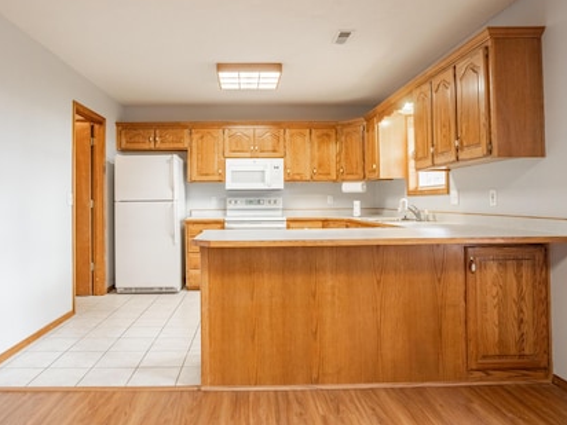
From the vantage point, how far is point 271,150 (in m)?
5.38

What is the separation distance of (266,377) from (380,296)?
82 cm

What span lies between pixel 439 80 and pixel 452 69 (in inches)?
7.5

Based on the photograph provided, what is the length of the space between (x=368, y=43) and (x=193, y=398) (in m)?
2.95

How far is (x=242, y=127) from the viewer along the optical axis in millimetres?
5323

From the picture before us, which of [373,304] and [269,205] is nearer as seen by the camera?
[373,304]

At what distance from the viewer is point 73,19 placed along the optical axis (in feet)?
9.24

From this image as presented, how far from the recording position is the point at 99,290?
15.8ft

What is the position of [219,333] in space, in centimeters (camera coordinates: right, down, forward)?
(-38, 70, 243)

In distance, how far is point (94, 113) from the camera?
4.41 metres

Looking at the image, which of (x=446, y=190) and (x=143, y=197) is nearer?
(x=446, y=190)

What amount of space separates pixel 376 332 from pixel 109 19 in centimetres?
277

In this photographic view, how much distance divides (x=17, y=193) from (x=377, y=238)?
264 centimetres

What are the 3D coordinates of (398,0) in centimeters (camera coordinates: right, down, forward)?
(75, -140, 269)

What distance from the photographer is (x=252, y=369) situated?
2.45 metres

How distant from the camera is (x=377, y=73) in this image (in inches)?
169

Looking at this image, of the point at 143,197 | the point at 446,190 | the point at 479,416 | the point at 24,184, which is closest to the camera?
the point at 479,416

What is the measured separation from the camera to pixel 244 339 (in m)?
2.44

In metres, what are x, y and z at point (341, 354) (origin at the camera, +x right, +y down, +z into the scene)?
(0.34, 0.83, 2.49)

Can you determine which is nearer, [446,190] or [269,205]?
[446,190]

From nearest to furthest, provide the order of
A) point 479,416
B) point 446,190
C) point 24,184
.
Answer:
1. point 479,416
2. point 24,184
3. point 446,190

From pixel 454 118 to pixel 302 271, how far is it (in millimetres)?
1570

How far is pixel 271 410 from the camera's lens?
87.0 inches
